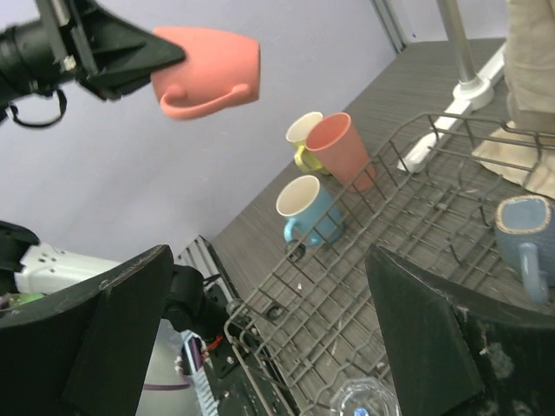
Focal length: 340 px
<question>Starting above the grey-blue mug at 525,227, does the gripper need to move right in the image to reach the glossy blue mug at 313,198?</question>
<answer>No.</answer>
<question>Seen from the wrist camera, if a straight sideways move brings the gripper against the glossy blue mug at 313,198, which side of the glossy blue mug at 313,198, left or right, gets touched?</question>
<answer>Left.</answer>
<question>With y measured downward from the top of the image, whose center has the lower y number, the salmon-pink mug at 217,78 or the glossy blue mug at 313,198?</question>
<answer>The salmon-pink mug.</answer>
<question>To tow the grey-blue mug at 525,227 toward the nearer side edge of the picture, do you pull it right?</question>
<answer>Yes.</answer>
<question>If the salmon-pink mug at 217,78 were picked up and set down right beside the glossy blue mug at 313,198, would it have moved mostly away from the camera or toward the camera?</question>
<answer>Away from the camera.</answer>
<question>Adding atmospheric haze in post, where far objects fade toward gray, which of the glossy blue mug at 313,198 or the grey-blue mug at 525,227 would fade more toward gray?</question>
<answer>The glossy blue mug.</answer>
